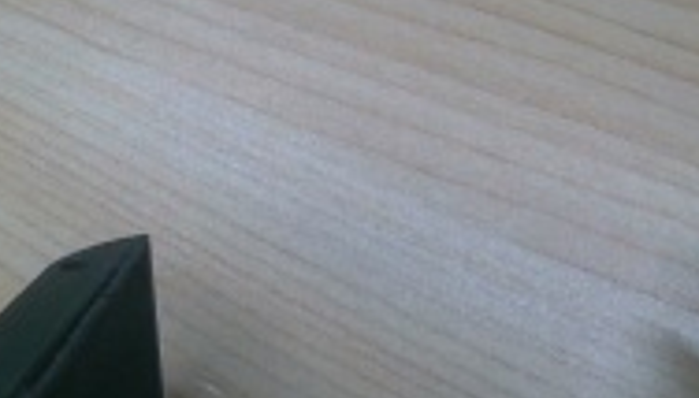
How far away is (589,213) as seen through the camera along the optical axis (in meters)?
0.117

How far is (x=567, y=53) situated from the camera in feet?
0.432

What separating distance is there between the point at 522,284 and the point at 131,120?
65 millimetres

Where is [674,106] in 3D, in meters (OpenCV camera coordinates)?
(0.051, -0.015, 0.126)

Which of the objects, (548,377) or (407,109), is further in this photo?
(407,109)

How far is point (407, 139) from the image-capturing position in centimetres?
12.4

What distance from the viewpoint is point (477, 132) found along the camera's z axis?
0.408 feet

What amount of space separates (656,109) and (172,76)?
77 mm

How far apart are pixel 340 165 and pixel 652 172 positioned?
0.047m

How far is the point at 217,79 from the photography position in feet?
0.430

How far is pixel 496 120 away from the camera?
12.5 cm

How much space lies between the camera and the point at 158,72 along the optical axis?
13.2 centimetres

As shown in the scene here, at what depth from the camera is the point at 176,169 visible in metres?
0.123

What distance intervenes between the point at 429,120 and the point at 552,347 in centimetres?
4.0

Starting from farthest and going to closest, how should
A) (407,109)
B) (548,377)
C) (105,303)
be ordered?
(407,109), (548,377), (105,303)

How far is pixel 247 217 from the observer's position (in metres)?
0.118

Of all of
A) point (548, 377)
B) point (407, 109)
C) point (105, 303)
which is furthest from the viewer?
point (407, 109)

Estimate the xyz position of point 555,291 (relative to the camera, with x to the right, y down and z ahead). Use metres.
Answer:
(0.029, 0.013, 0.111)

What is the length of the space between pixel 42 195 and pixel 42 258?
1.1 cm

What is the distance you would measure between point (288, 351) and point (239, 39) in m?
0.055

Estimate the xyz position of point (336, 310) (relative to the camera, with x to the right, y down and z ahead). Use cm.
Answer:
(-0.2, 1.5, 11.0)

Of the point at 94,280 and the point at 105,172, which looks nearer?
the point at 94,280
